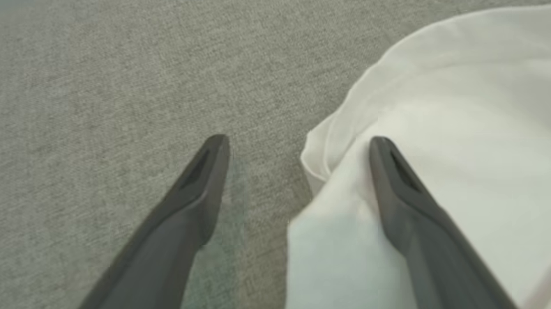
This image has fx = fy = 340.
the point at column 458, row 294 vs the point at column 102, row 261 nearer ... the point at column 458, row 294
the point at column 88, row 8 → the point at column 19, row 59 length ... 38 mm
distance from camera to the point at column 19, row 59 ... 146 mm
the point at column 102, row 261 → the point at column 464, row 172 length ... 113 mm
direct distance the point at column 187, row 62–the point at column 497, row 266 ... 125 mm
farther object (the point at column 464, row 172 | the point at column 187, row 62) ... the point at column 187, row 62
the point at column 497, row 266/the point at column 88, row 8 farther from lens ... the point at column 88, row 8
